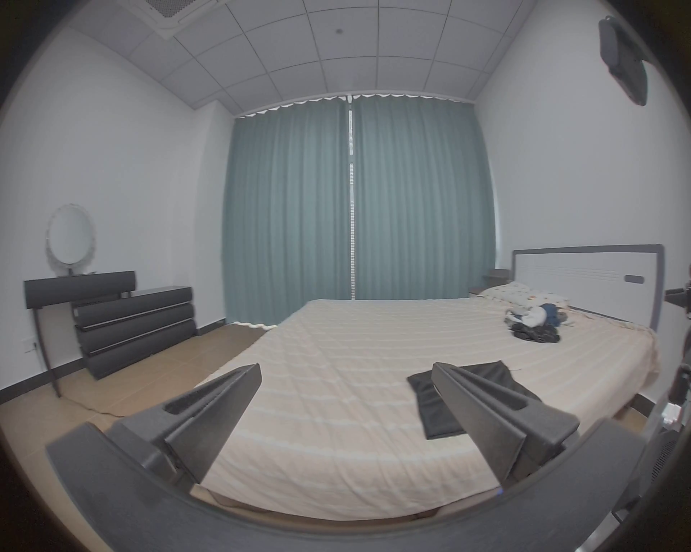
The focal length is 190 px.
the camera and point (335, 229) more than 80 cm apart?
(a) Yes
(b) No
a
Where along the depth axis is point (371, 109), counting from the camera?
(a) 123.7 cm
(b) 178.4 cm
b
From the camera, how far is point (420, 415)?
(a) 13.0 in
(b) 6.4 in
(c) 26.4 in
a
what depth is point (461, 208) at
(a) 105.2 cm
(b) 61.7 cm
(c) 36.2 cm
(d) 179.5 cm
d
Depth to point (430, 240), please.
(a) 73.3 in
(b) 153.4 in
a
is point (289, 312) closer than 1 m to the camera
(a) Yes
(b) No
b
